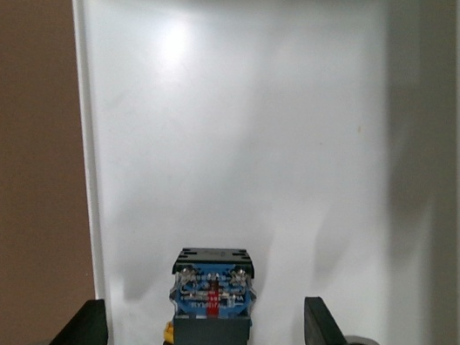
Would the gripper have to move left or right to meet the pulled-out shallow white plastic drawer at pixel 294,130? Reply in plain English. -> To line up with the pulled-out shallow white plastic drawer at pixel 294,130, the gripper must shift right.
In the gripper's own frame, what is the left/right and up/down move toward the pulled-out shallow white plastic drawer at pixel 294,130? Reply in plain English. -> In gripper coordinates, pointing the fingers straight at the pulled-out shallow white plastic drawer at pixel 294,130 calls for a shift of 5.3 cm to the right and 8.6 cm up.
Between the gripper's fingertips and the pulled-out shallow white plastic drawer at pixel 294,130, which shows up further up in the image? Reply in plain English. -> The pulled-out shallow white plastic drawer at pixel 294,130 is further up in the image.
